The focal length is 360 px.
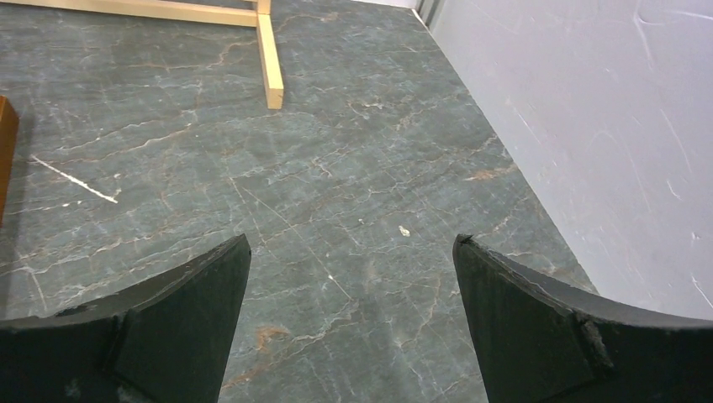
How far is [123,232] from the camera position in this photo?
0.23 m

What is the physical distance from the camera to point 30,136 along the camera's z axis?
0.25 m

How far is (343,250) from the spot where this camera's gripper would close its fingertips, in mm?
108

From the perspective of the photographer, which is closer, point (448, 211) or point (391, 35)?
point (448, 211)

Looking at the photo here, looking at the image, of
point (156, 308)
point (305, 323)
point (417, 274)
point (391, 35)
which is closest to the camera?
point (156, 308)

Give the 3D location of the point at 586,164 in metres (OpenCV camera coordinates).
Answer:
(0.216, -0.036, 0.336)

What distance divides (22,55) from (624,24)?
0.50m

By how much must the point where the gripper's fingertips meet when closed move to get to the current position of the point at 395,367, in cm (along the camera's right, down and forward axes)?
(2.6, 8.2, 6.7)

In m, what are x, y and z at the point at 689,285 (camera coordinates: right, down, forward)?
(0.253, 0.063, 0.272)

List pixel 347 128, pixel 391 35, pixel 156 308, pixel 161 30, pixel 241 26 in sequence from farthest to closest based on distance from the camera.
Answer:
pixel 391 35 → pixel 241 26 → pixel 161 30 → pixel 347 128 → pixel 156 308

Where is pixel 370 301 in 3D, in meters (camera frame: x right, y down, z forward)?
(0.010, 0.065, 0.238)

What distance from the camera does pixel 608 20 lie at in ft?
1.02

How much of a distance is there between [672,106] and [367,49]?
29.4 cm

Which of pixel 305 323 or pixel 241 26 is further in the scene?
pixel 241 26

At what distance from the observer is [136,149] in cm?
26.7

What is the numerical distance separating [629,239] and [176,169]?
36.9 centimetres

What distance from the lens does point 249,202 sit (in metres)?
0.26

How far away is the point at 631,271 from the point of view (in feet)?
1.00

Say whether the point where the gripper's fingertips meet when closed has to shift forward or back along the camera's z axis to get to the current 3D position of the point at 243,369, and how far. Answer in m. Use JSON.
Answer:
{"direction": "forward", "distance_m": 0.047}

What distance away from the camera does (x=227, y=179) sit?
270 mm

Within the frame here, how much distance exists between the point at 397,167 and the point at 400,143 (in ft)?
0.10

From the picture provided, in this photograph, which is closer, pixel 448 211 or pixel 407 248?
pixel 407 248

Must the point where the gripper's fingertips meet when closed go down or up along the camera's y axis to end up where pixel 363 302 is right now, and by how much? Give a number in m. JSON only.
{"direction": "down", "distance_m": 0.048}

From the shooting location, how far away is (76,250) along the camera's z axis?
0.699 feet

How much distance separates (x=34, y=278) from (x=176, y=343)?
17.3 cm

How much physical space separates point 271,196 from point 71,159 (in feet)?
0.45

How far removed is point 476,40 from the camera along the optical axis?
459 millimetres
